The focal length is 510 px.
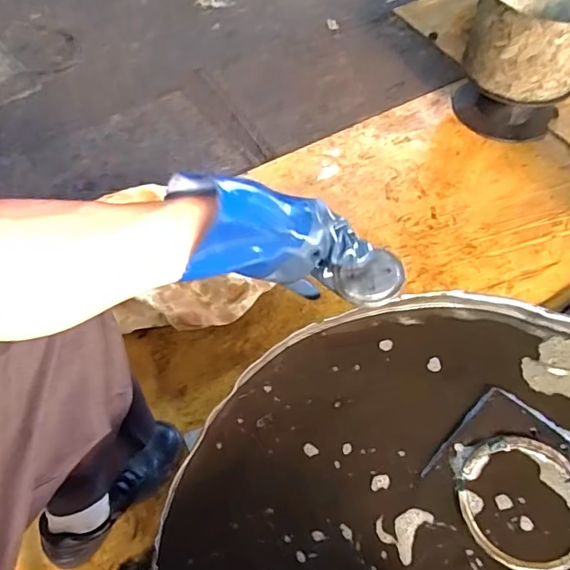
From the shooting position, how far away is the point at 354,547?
0.42 metres

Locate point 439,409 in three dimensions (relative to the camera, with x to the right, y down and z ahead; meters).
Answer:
(0.153, 0.126, 0.511)

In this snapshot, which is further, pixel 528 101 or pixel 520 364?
pixel 528 101

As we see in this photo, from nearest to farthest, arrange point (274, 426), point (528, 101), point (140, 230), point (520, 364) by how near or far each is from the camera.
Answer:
point (140, 230)
point (274, 426)
point (520, 364)
point (528, 101)

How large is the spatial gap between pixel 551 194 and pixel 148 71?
1075 mm

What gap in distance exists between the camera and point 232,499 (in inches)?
17.55

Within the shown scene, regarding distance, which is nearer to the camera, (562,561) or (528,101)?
(562,561)

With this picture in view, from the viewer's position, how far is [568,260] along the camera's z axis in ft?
3.81

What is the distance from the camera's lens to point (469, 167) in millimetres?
1339

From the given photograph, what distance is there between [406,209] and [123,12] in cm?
106.4

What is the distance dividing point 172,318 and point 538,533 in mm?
654

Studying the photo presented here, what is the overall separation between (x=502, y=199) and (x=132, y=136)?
2.981ft

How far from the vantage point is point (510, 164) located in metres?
1.35

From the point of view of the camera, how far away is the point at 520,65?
1267 mm

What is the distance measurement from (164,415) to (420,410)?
0.55 meters

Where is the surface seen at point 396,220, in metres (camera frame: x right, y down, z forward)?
(0.251, -0.137, 1.226)

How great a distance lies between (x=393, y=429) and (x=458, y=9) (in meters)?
1.65

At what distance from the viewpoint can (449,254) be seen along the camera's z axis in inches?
45.71

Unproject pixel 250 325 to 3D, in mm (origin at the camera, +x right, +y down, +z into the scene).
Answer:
(-70, 84, 1001)

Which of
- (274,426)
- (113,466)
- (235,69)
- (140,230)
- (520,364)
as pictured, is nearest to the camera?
(140,230)

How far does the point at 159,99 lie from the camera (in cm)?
141.4

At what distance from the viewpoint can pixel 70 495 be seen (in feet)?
2.02

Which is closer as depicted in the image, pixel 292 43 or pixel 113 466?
pixel 113 466
